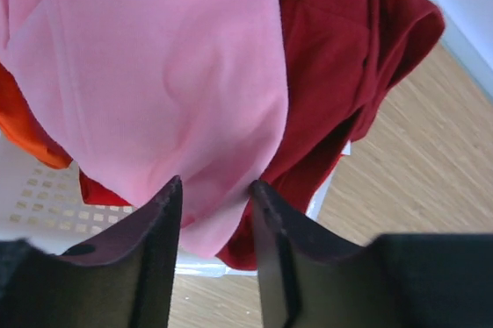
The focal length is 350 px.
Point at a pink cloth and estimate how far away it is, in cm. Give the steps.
Position in the image: (139, 38)
Edge pixels: (24, 93), (286, 93)
Apparent size = 286 - 24 = 262 px
True size ≈ 11.6 cm
Distance = focal length · true size / apparent size = 350 · 11.6 / 262 = 15.5 cm
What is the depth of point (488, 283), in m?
0.032
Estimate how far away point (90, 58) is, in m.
0.145
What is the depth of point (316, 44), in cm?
17.1
